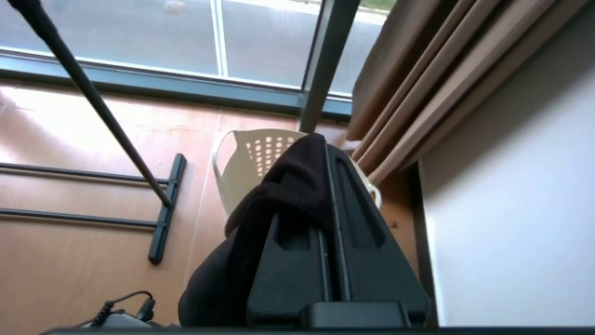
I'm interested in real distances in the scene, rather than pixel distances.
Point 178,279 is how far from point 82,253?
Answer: I'd say 27.4 cm.
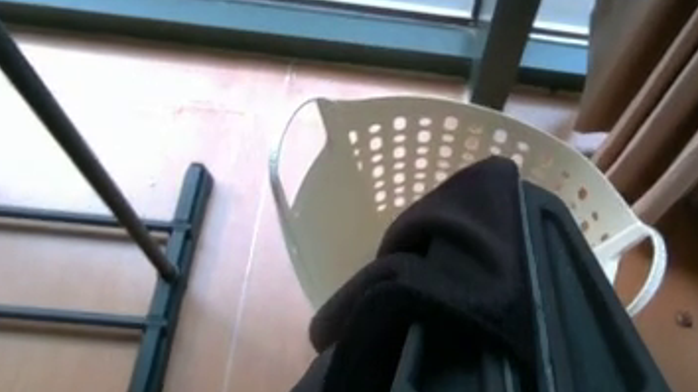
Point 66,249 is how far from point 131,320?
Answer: I'd say 13.9 cm.
